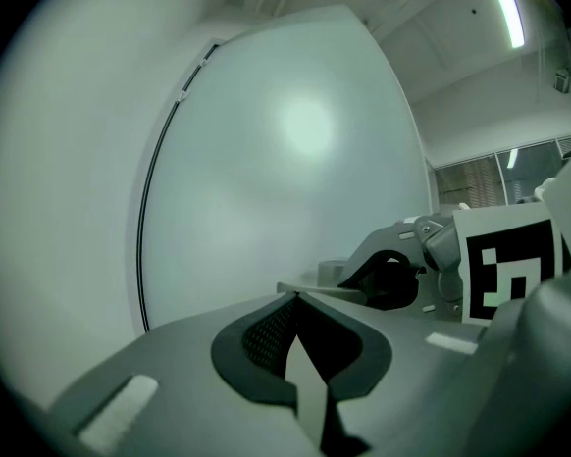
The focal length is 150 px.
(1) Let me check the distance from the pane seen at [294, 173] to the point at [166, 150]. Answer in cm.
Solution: 54.9 centimeters
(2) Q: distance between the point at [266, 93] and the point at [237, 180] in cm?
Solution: 39.8 centimeters
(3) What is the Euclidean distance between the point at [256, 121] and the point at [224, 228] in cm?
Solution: 41.0 centimeters
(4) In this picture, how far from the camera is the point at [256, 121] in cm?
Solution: 47.3 centimeters
